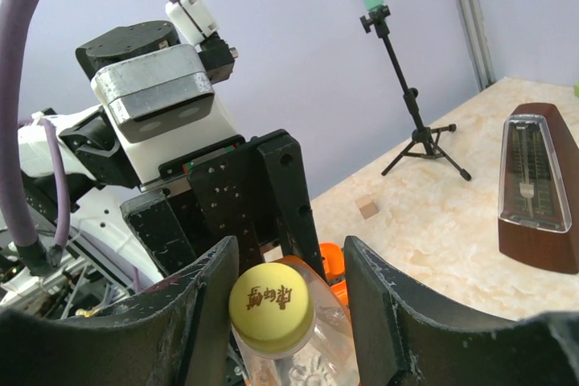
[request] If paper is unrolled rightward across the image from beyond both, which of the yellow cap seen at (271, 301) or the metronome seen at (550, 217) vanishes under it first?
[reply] The yellow cap
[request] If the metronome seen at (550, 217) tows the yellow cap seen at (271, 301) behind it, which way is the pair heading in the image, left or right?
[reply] Right
